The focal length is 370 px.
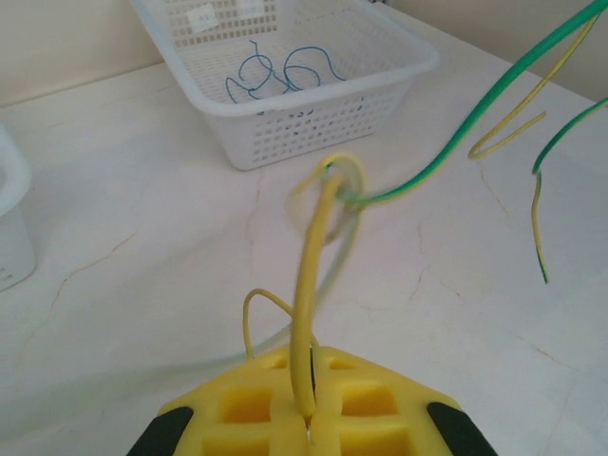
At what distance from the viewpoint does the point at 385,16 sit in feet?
1.44

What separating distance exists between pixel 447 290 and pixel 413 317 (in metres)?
0.04

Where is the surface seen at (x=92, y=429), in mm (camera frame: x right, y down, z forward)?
(-138, 132, 240)

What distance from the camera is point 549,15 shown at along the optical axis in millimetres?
583

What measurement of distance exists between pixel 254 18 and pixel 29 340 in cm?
51.7

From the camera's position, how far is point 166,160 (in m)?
0.41

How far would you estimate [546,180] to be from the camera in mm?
427

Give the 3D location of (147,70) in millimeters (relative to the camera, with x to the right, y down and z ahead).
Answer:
(-223, -222, 526)

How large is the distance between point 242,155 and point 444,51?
1.466 ft

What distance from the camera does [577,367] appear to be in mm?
287

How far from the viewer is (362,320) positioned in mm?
302

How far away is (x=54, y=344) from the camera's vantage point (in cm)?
27.4

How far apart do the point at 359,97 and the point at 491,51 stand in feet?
1.50

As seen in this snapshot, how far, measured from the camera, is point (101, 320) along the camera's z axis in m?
0.29

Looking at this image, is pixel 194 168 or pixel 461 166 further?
pixel 461 166

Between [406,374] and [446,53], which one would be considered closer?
[406,374]

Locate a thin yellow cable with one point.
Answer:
(312, 285)

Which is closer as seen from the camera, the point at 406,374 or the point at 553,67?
the point at 406,374
